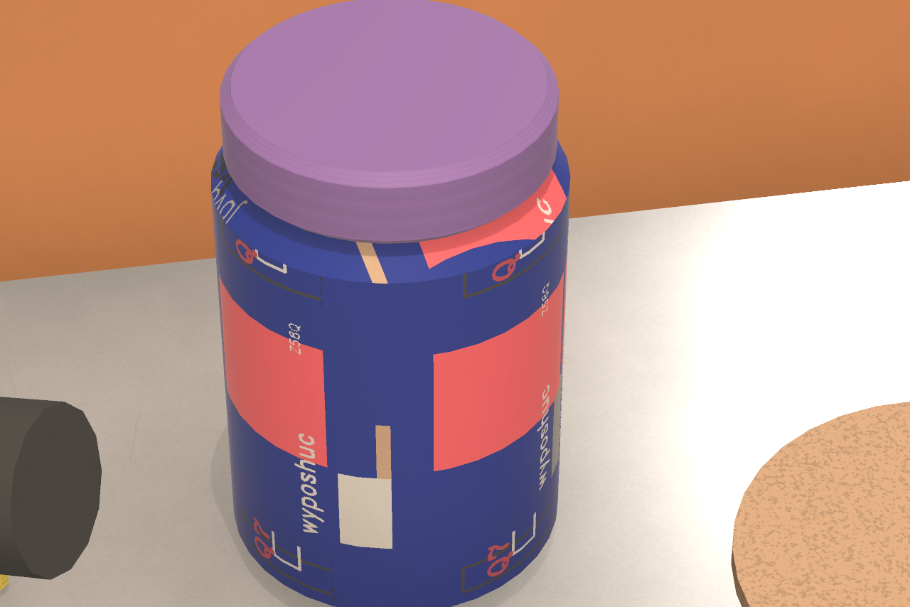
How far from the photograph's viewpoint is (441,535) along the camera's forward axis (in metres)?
0.460

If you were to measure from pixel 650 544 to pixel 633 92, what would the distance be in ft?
0.384

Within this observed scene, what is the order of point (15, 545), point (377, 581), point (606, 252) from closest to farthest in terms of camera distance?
point (15, 545), point (377, 581), point (606, 252)

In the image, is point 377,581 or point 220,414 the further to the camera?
point 220,414

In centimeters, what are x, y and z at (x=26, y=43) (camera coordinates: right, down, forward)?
(-9.0, -5.5, 52.4)

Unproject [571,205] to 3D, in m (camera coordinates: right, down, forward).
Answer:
(0.027, -0.023, 0.578)

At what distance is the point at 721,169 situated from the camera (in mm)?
580

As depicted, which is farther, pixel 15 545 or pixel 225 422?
pixel 225 422

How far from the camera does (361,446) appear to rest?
44.5cm

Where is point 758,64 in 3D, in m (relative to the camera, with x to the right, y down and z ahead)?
(0.069, -0.054, 0.563)

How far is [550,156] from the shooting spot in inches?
17.06

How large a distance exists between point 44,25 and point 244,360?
0.365 ft

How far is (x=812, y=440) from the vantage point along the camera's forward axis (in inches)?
20.19

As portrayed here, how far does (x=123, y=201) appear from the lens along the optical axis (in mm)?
554

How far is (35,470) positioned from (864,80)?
315 millimetres

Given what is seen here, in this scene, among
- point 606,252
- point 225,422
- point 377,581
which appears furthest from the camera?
point 606,252

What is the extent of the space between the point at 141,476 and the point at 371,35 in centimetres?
11.6

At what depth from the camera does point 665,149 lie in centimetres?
57.3

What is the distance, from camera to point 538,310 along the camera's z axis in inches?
17.44

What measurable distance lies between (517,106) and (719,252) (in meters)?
0.152

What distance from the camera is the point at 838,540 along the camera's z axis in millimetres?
489

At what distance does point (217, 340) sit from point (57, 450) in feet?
0.782

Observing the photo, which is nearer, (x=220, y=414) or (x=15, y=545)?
(x=15, y=545)
